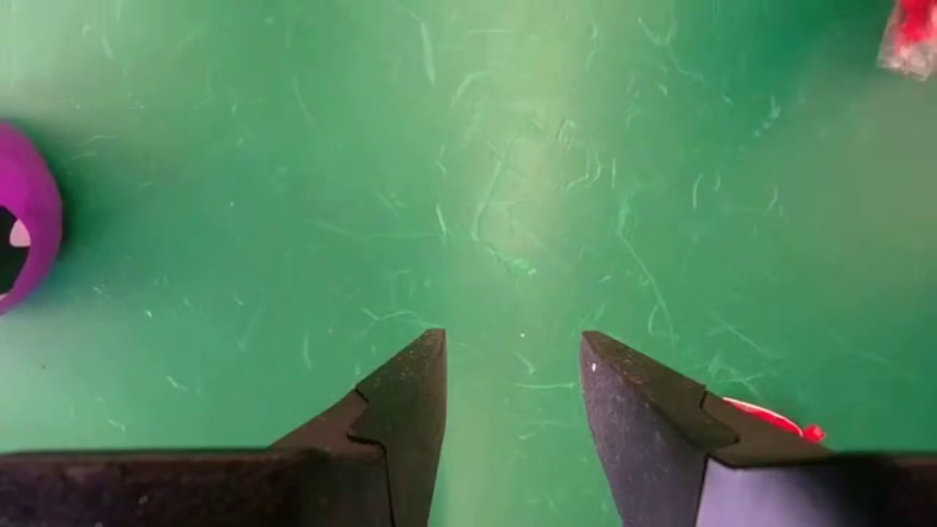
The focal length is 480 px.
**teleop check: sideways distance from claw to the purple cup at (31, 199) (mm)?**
Left by 214 mm.

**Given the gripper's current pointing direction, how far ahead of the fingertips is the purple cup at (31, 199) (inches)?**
4.6 in.

